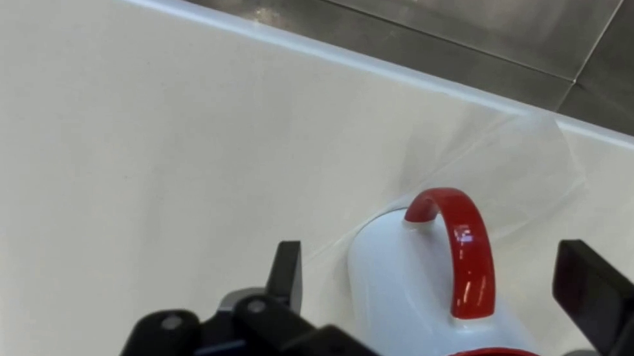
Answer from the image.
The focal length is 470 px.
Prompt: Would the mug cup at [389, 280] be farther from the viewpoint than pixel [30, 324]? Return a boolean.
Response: false

